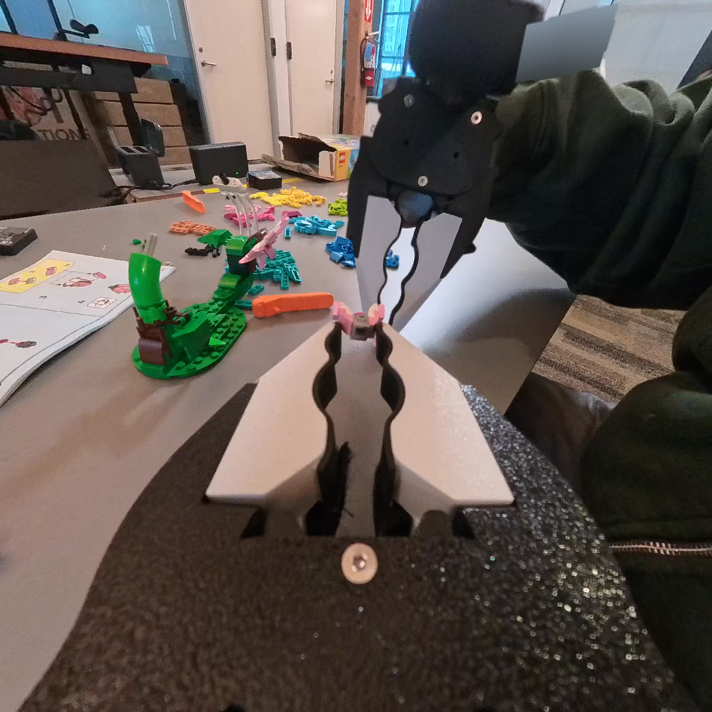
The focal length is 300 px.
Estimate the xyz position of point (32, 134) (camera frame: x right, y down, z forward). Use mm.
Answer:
(-1387, -949, 1279)

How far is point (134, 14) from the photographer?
2.668m

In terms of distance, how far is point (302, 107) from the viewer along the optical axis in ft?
13.740

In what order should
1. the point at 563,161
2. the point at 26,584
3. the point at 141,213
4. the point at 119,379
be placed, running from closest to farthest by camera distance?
the point at 26,584 < the point at 119,379 < the point at 563,161 < the point at 141,213

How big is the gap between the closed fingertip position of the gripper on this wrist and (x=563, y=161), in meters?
0.225

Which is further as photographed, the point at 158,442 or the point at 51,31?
the point at 51,31

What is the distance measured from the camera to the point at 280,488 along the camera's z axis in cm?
6.5

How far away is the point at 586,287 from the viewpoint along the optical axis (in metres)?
0.302

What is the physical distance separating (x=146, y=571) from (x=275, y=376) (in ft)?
0.184

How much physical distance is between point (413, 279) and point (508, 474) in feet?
0.554

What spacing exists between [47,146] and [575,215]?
71.3 centimetres

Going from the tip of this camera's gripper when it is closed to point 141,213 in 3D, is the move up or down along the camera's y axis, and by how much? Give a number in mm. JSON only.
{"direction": "up", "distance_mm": 191}

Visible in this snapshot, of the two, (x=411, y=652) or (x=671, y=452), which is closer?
(x=411, y=652)

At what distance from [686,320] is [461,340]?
0.493 feet

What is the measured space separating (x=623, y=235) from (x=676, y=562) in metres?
0.244

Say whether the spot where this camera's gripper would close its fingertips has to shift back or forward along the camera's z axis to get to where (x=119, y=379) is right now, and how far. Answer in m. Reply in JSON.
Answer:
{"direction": "forward", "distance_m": 0.049}

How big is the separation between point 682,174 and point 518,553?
32.4cm

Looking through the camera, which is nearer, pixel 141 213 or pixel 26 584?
pixel 26 584

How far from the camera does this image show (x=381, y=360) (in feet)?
0.411

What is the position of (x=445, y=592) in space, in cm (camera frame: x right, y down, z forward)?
(1.4, 3.7, 4.7)

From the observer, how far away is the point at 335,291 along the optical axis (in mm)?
315

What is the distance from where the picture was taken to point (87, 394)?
18.9 centimetres

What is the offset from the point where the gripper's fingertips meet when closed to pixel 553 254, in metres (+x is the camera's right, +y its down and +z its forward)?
(0.202, -0.088, 0.153)

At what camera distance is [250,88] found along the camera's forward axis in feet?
11.906

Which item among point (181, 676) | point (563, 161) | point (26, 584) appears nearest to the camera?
point (181, 676)

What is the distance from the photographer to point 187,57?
3080mm

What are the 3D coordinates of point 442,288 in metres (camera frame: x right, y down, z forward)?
(0.099, -0.077, 0.341)
